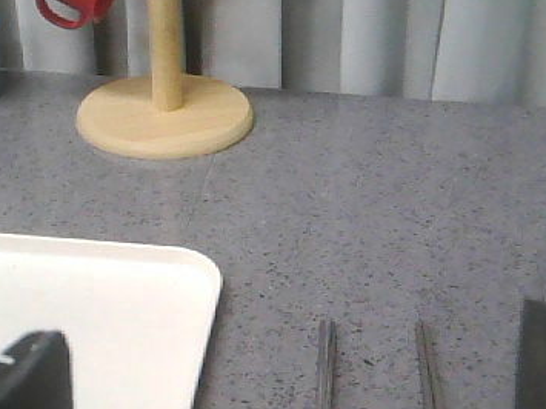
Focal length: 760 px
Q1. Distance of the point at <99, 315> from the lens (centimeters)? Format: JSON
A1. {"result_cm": 43.6}

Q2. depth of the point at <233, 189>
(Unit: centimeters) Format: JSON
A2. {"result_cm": 56.2}

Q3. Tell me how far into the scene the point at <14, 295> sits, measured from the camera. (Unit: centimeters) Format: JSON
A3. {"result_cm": 44.9}

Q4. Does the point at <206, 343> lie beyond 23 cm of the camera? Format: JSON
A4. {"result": true}

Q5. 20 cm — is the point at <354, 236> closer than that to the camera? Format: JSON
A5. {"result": false}

